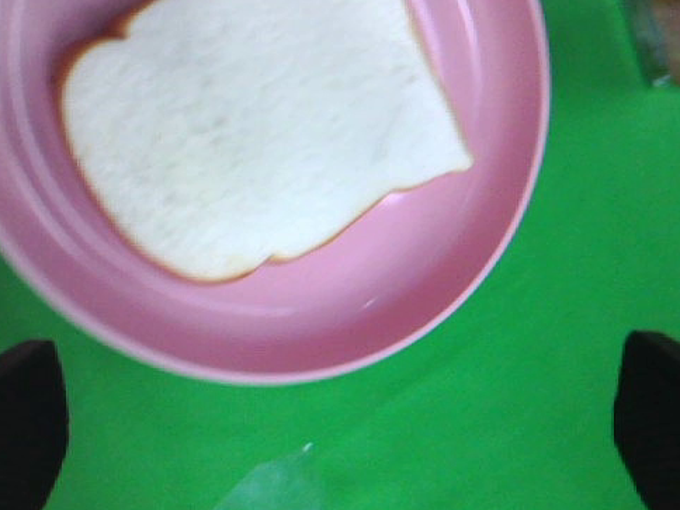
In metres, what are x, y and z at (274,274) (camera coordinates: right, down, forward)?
(-0.024, 0.007, 0.260)

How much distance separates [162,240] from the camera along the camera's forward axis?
227 mm

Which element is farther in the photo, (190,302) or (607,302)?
(607,302)

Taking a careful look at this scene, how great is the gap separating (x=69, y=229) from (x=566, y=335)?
0.23 metres

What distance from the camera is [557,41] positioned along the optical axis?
30.1 centimetres

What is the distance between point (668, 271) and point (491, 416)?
4.74 inches

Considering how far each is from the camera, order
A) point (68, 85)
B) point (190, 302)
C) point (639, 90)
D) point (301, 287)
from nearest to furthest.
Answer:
point (68, 85)
point (190, 302)
point (301, 287)
point (639, 90)

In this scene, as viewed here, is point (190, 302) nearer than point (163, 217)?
No

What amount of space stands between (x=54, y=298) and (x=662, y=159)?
283mm

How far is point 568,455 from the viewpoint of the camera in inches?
14.05

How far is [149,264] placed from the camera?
23.2 centimetres

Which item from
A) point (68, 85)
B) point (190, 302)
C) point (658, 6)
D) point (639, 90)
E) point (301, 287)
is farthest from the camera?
point (639, 90)

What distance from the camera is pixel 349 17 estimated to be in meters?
0.23

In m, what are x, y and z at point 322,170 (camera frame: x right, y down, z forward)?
(-0.006, -0.029, 0.239)

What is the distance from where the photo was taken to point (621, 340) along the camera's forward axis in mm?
355

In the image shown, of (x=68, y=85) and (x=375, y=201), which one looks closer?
(x=68, y=85)

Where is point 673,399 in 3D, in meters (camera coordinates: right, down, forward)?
(0.049, 0.021, 0.106)

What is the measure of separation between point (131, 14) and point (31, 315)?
0.11 m

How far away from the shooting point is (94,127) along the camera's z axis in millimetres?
211

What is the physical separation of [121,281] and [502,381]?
0.606 ft

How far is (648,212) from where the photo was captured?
344 mm

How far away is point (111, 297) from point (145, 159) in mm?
47

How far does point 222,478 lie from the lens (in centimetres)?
28.5
